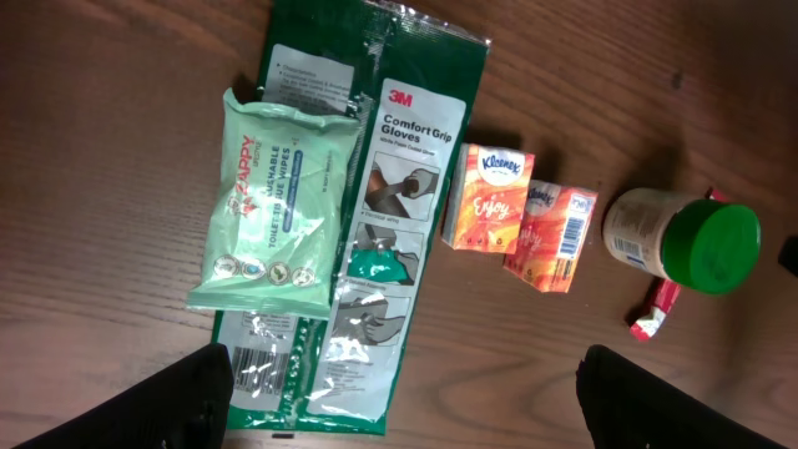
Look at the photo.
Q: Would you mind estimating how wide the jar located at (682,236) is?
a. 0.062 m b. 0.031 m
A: a.
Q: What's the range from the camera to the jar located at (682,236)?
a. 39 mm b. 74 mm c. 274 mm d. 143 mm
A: c.
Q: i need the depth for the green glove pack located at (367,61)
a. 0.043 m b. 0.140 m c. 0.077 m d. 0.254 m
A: d.
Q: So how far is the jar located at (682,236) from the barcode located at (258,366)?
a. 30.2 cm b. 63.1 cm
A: a.
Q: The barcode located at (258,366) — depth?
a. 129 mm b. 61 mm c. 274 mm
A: c.
